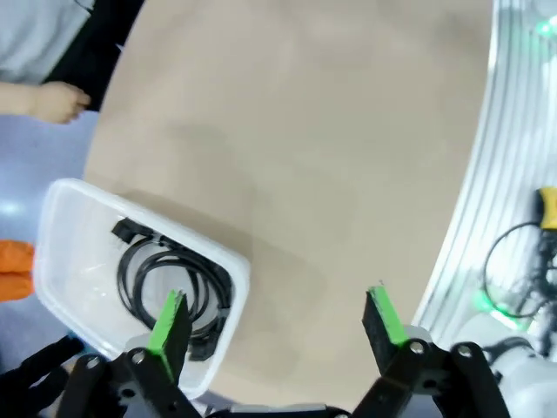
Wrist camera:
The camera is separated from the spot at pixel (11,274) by 110cm.
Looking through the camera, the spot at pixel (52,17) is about 40cm away.
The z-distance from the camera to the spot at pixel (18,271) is 115cm.
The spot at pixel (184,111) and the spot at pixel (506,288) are 69cm apart.
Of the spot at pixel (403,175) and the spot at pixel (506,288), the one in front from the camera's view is the spot at pixel (403,175).
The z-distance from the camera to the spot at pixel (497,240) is 52cm.
